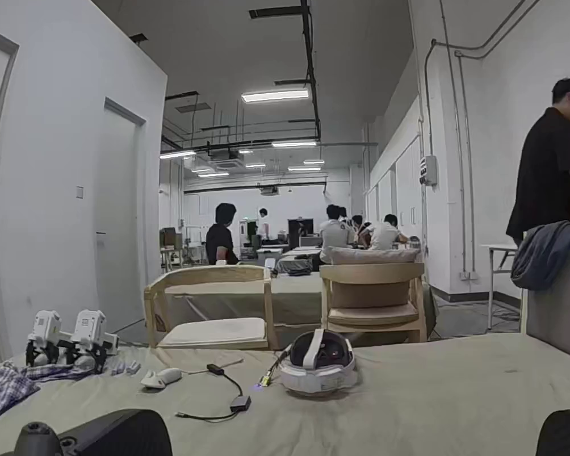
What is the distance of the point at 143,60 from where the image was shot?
332.9cm

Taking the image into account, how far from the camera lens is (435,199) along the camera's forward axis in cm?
389.6

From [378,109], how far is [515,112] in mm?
4882

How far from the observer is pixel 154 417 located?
9.0 cm

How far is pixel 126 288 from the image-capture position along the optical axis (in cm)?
324.1

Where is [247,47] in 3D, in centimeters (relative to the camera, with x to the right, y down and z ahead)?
(-91.8, -368.1, 607.3)

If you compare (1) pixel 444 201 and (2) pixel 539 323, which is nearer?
(2) pixel 539 323

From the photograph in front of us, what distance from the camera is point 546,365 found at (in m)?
0.613

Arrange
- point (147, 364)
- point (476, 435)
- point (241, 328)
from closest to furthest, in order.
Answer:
point (476, 435), point (147, 364), point (241, 328)

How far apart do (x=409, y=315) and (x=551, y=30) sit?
2.865 meters

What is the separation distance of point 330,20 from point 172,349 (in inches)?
240.52

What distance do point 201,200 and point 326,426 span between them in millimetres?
7036

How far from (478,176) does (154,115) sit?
400.2 cm

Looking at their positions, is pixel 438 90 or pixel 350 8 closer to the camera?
pixel 438 90

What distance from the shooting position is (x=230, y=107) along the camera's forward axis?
25.451 ft

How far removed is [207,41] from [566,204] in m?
6.694

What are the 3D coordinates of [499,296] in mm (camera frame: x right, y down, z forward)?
(2516, 790, 3175)

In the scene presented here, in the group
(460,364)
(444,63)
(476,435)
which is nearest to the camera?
(476,435)

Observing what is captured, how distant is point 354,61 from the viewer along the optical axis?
629.9 centimetres

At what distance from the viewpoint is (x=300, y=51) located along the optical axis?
6190mm

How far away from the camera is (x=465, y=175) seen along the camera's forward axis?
133.44 inches

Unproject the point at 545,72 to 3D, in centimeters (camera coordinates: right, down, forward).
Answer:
(227.2, -154.5, 208.3)

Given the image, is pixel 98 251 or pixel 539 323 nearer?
pixel 539 323
